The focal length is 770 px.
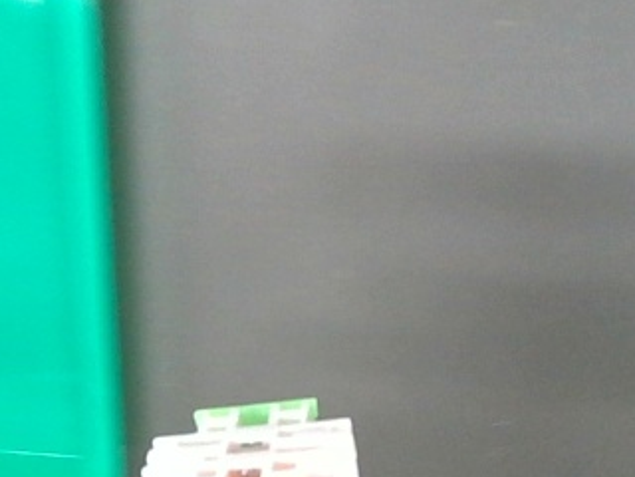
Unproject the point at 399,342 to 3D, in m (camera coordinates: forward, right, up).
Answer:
(0.435, 0.047, -0.060)

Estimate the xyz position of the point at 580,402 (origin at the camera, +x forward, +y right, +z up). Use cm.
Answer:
(43.8, 15.3, -9.5)

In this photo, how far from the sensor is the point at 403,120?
1.312 feet

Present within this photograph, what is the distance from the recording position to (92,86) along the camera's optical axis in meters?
0.38

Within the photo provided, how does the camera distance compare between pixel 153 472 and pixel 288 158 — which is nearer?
pixel 153 472

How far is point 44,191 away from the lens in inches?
16.70

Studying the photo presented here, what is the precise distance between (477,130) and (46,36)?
0.734 feet

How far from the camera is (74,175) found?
39.1cm

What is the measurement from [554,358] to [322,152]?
0.575 ft

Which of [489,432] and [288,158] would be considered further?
[489,432]

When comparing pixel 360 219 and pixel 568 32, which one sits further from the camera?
pixel 360 219

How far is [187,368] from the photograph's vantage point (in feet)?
1.48

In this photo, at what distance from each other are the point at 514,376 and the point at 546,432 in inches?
1.67

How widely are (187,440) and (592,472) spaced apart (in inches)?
14.99

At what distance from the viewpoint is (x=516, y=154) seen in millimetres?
401

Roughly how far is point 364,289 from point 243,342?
0.08 metres

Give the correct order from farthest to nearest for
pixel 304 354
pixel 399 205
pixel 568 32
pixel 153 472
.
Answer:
pixel 304 354
pixel 399 205
pixel 568 32
pixel 153 472

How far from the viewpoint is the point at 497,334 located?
1.410 ft

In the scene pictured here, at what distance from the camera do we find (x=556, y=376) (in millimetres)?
434

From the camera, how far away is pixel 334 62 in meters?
0.40

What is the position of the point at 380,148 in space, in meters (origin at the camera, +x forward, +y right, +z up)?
(0.405, 0.033, 0.046)

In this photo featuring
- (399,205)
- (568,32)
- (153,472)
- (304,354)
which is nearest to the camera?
(153,472)

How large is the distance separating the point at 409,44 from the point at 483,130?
5.7 cm
